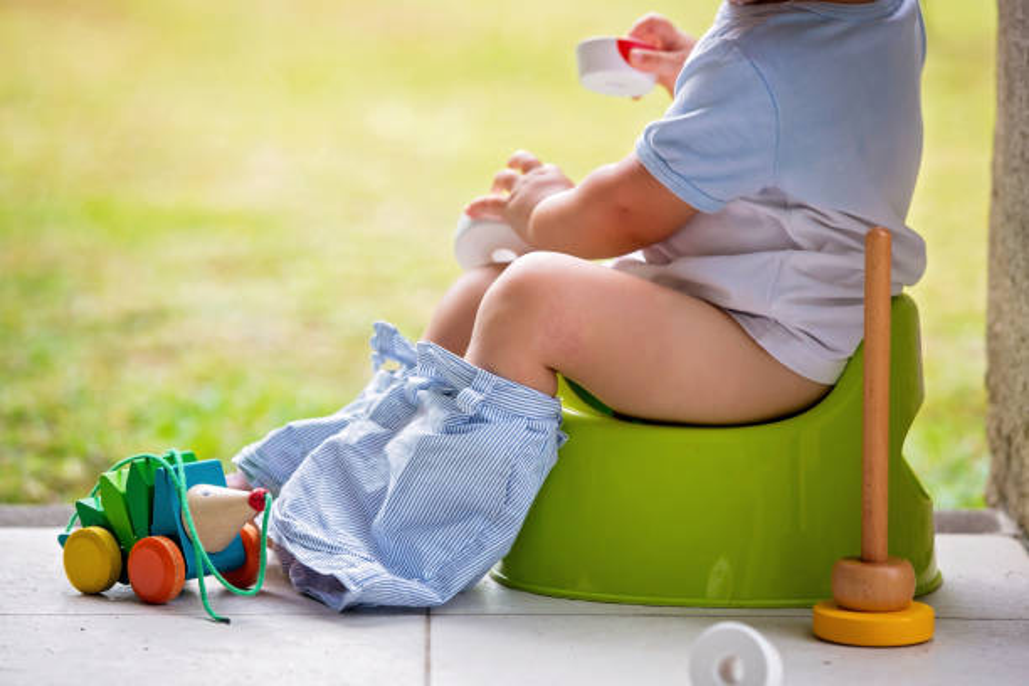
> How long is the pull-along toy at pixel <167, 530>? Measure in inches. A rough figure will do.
6 inches.
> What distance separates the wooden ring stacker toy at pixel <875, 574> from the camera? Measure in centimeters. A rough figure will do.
The depth is 142 centimeters.
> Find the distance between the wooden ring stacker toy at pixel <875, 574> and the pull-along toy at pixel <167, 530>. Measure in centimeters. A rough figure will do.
Roughly 53 centimeters.
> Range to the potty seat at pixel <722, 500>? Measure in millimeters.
1523 millimeters from the camera.
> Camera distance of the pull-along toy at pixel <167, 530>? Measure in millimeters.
Its depth is about 1517 millimeters.
